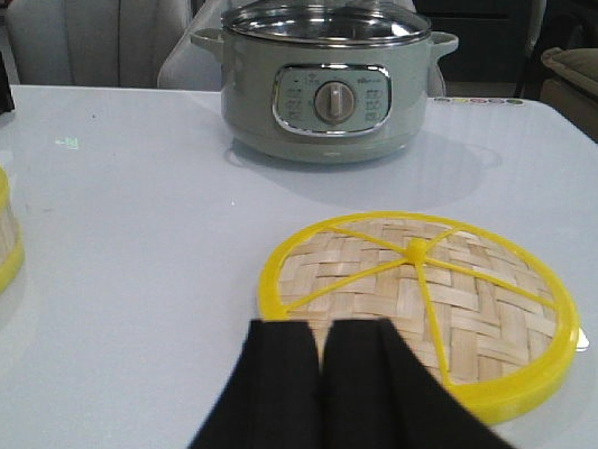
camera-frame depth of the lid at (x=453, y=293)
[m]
about 0.357m
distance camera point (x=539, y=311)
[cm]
about 35.8cm
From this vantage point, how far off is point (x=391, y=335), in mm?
about 105mm
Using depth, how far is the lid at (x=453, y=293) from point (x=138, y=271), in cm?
about 23.8cm
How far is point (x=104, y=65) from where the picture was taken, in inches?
about 57.7in
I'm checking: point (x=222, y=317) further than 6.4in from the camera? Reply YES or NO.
YES
